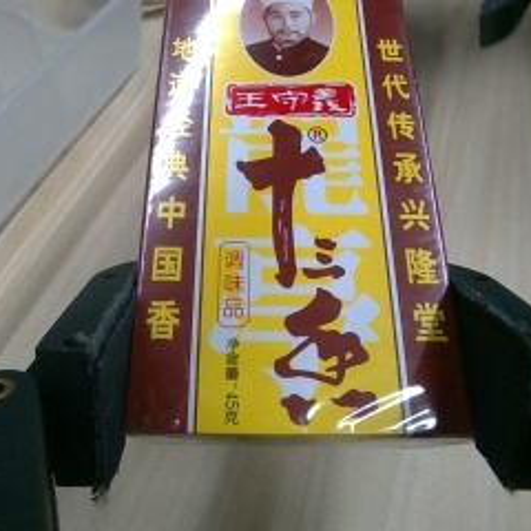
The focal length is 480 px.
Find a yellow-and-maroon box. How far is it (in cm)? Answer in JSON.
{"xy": [295, 330], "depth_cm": 8.6}
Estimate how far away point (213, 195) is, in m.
0.10
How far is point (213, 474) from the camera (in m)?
0.15
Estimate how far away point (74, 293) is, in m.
0.18
